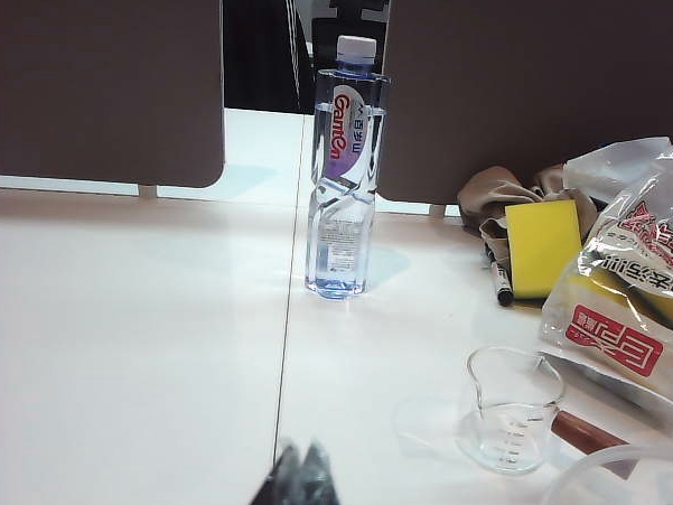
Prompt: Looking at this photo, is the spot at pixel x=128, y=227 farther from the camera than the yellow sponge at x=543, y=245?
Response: Yep.

